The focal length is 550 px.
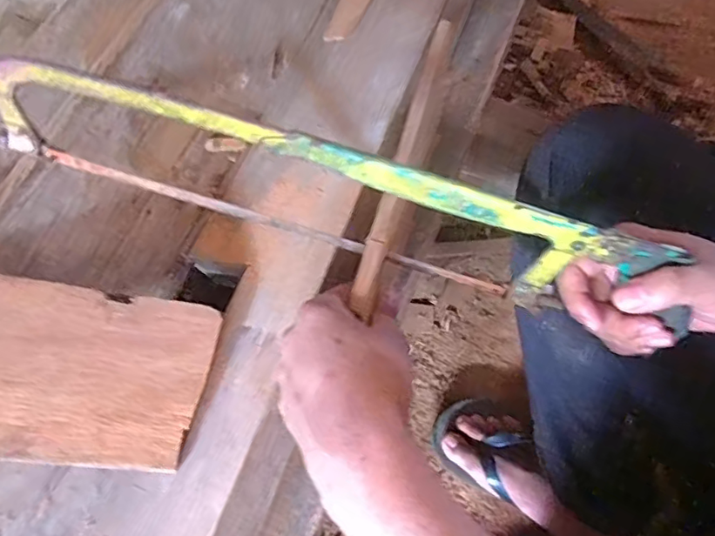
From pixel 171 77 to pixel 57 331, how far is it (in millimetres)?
232

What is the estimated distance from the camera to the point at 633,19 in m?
1.043

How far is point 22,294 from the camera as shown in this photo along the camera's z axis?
0.364m

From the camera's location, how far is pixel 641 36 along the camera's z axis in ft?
3.285

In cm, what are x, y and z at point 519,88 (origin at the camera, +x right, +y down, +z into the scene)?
(26.7, -29.5, 89.0)

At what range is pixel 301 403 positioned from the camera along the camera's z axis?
0.302 m

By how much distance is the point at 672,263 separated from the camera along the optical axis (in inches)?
11.24

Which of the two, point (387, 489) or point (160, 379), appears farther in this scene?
point (160, 379)

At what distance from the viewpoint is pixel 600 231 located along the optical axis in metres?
0.290

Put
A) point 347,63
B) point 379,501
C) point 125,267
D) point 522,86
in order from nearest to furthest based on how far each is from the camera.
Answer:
point 379,501 → point 125,267 → point 347,63 → point 522,86

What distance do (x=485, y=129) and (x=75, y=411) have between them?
456 mm

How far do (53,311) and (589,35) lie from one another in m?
0.975

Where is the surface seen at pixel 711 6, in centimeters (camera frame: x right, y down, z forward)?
(71.7, -53.0, 106.7)

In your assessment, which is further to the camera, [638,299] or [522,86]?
[522,86]

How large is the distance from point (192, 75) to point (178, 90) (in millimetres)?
19

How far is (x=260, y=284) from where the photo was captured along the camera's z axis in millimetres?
413

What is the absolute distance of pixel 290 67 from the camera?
21.48 inches

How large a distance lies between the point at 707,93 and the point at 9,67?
3.437ft

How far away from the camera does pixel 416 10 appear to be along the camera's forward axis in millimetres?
537

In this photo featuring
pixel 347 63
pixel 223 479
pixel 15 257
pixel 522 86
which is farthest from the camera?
pixel 522 86

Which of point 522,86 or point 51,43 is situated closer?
point 51,43

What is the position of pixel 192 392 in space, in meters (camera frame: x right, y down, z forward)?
(-0.108, 0.082, 0.373)

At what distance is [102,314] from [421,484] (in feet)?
0.781
